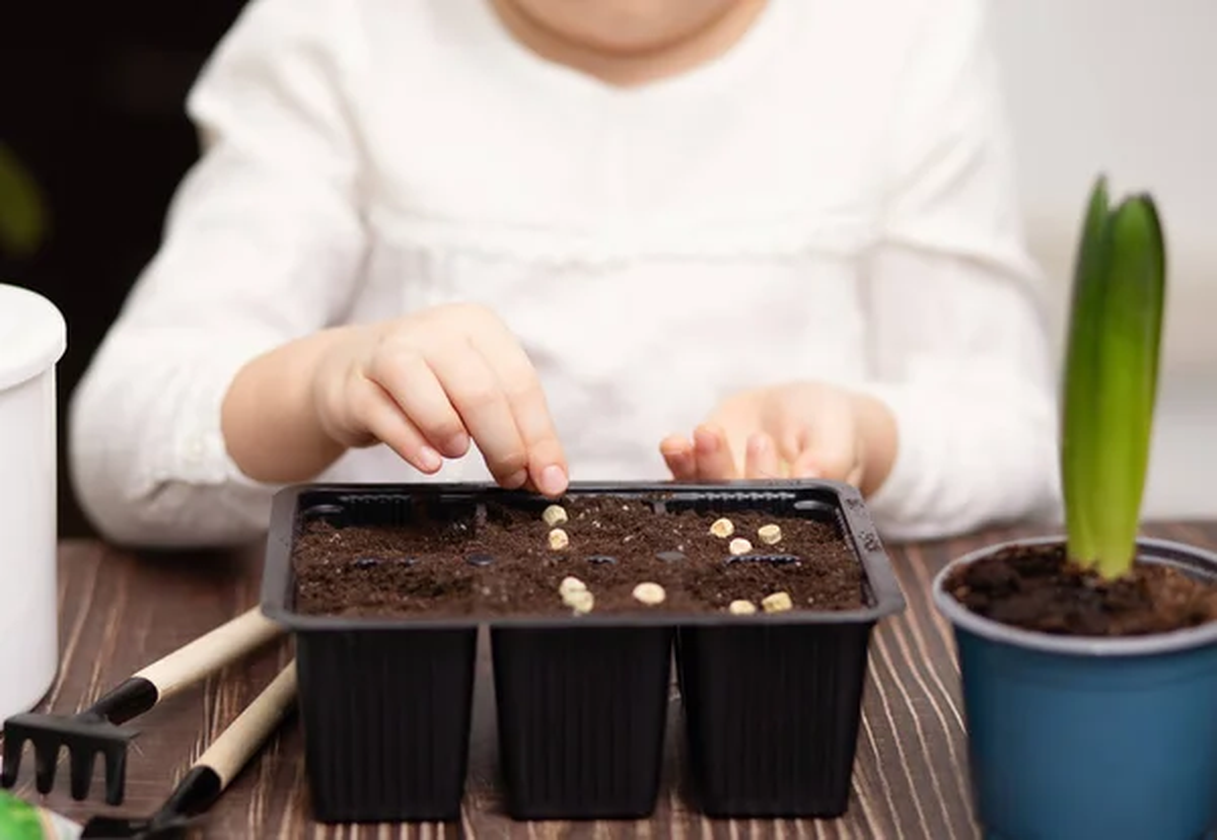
Input: The plant sprout @ <1110, 380>, length end to end?
Output: I'd put the plant sprout @ <1110, 380> at 109 mm.
Input: What's the range from the camera to the wooden tool handle @ <209, 654>?
Output: Around 876 mm.
Input: Tell me if the plant sprout @ <1110, 380> is wider than 60 mm.
Output: No
Input: What's the z-distance of the black seedling tray @ <579, 676> from the camera?
Output: 784 mm or so.
